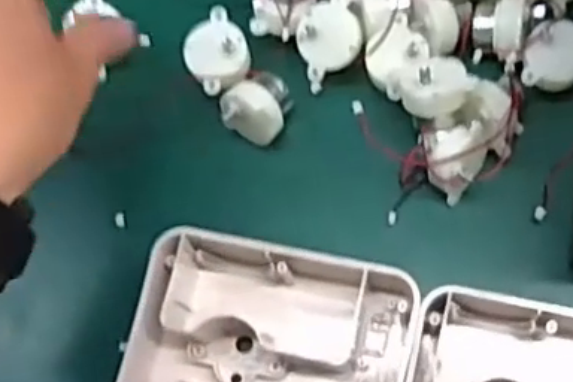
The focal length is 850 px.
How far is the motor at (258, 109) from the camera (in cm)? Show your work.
Endpoints: (260, 71), (260, 148)
Actual span ≈ 4.0 cm
Span in pixels = 148 - 71 = 77 px
Depth = focal length · actual span / span in pixels = 850 · 4.0 / 77 = 44.2 cm
